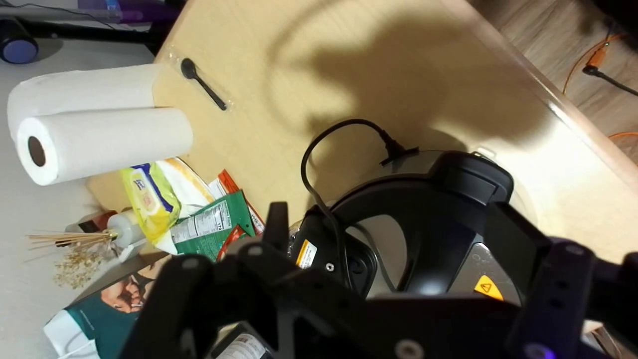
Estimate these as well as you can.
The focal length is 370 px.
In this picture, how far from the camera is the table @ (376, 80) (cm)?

60.4 centimeters

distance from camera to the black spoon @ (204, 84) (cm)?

73.7 centimeters

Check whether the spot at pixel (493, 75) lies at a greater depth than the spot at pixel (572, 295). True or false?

True

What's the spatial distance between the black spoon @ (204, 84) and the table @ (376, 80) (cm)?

35.4 centimeters

